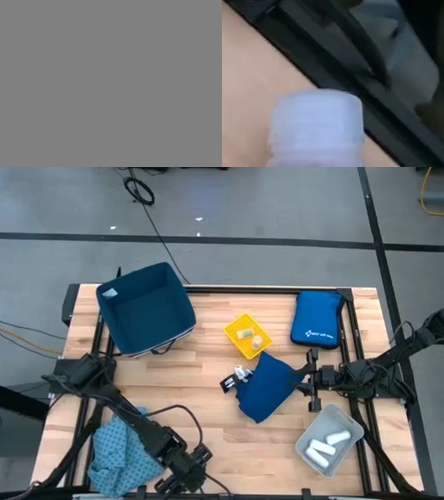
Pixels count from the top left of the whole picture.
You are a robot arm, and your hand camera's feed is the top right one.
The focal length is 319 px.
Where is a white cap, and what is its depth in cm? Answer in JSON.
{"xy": [317, 121], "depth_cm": 9.2}
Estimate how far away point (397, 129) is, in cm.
12.0
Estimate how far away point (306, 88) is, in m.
0.118
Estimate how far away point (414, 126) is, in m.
0.120
